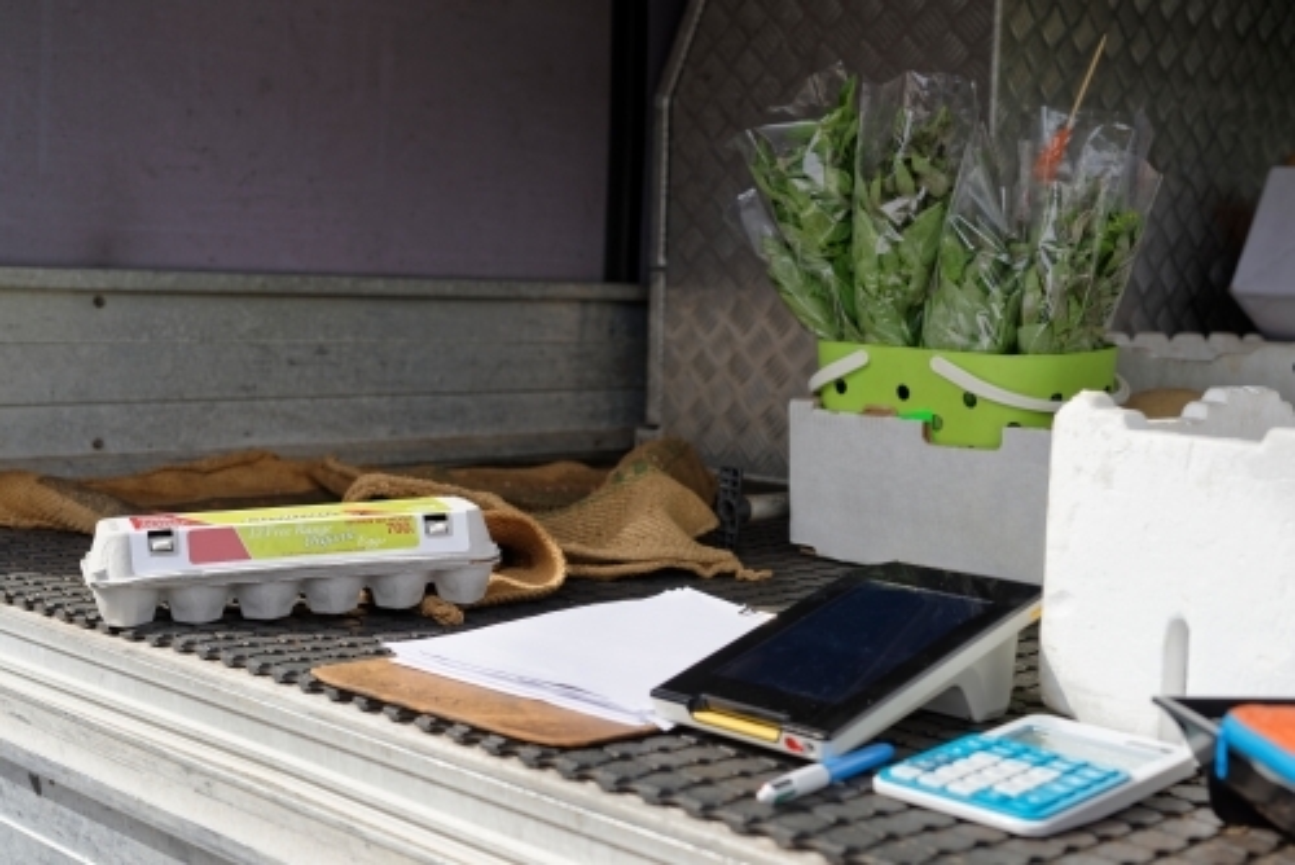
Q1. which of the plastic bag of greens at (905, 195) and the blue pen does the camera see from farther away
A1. the plastic bag of greens

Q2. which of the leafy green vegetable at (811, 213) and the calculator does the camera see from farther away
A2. the leafy green vegetable

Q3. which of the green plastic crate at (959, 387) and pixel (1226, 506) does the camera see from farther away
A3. the green plastic crate at (959, 387)

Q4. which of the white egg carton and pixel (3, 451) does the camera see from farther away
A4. pixel (3, 451)

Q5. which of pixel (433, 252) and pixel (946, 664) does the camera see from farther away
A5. pixel (433, 252)

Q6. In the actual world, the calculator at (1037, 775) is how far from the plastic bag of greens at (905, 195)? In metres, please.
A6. ~0.73 metres

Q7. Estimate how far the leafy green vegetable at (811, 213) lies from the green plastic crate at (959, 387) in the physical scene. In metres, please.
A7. ~0.21 metres

